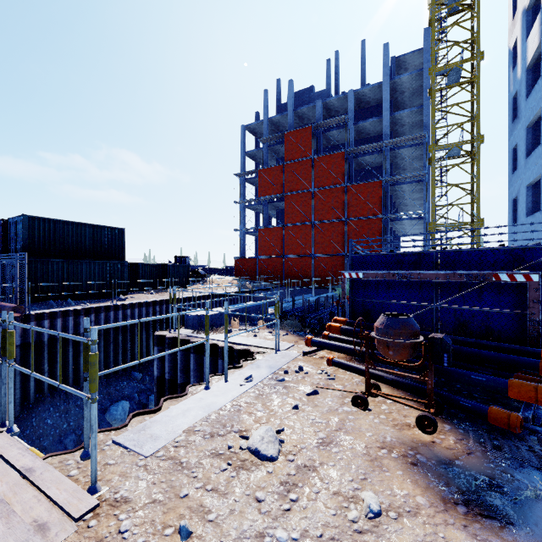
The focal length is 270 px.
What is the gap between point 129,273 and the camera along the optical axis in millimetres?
23156

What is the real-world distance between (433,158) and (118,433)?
820 inches

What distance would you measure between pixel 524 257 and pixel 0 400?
17.7 metres

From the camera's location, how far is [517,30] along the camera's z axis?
20.4 m

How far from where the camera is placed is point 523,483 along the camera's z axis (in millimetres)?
2434

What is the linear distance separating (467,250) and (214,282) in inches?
1141

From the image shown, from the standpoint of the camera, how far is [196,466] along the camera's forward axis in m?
2.62

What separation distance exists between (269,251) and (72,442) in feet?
90.3

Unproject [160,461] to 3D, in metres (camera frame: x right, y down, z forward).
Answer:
(-1.10, 1.91, 2.71)

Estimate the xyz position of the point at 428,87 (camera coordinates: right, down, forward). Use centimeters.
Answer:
(1667, -1945, 2875)

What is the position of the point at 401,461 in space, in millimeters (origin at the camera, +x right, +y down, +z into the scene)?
(1300, 1898, 2693)

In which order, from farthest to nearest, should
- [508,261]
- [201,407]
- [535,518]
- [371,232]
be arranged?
[371,232], [508,261], [201,407], [535,518]

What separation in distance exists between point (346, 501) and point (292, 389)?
2.06 metres

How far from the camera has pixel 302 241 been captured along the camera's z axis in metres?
33.7

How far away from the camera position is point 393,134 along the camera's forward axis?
34906 mm

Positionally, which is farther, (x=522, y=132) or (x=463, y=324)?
(x=522, y=132)

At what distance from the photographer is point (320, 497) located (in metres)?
2.28

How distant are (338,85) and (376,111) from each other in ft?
35.0

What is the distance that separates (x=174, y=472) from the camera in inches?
101

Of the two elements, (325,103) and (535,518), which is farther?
(325,103)

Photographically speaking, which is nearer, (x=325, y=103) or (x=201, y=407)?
(x=201, y=407)

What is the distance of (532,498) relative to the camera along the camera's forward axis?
2.28 metres

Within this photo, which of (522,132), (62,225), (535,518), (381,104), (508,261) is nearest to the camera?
(535,518)
